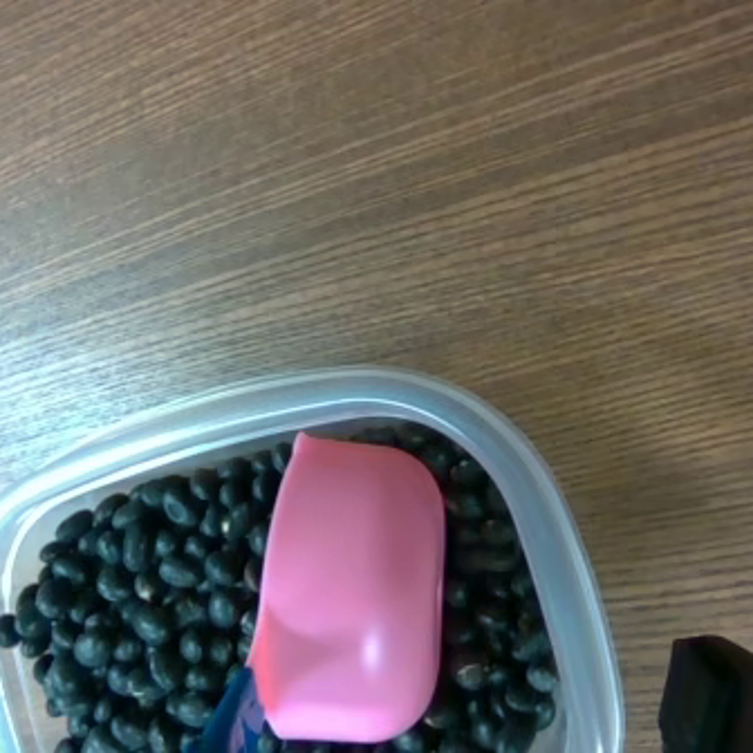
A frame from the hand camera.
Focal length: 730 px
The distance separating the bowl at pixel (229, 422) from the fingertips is 9 cm.
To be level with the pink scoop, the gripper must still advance 5 cm.
